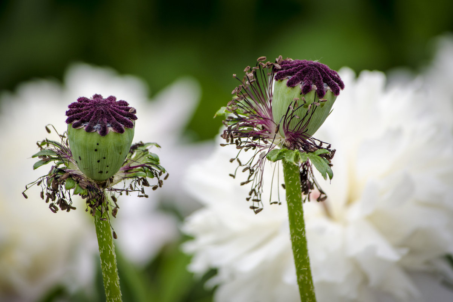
Q: depth of the spot at column 64, row 164
A: roughly 22.8 centimetres
Q: Where along the depth axis is the ridged purple crown at column 101, row 114, counting from the camera?
A: roughly 21.6 centimetres
Q: Find the distance between the green seed pod at column 100, row 135 and the camera.
A: roughly 21.2 centimetres
Q: What depth would a depth sensor at the camera report for the hairy green stem at column 298, row 231?
A: roughly 22.4 centimetres
Q: Can you tell how far the spot at column 96, row 120 is from the camera?
A: roughly 21.5 centimetres
Q: how far is it the green seed pod at column 100, row 135 to the ridged purple crown at column 101, row 114
A: roughly 0.8 centimetres
Q: What is the Euclidean distance between the spot at column 315, row 100 and the hairy green stem at column 298, row 231?
A: roughly 4.2 centimetres
Q: How far away from the viewer does the spot at column 91, row 105 sit?
A: roughly 22.1 centimetres
